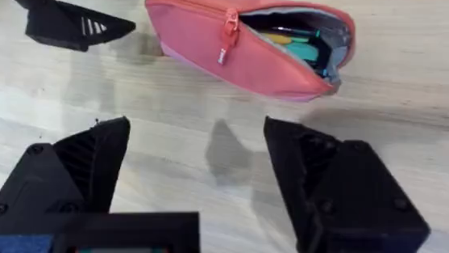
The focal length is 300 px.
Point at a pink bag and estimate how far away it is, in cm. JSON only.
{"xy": [199, 31], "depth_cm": 31.2}
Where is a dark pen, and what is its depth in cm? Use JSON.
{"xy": [322, 52], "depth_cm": 30.6}
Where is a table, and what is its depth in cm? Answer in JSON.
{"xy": [175, 115], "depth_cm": 39.5}
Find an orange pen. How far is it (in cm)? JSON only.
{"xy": [285, 39], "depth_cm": 31.7}
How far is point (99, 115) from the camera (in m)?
0.44
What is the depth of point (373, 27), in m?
0.32
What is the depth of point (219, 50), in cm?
31.3
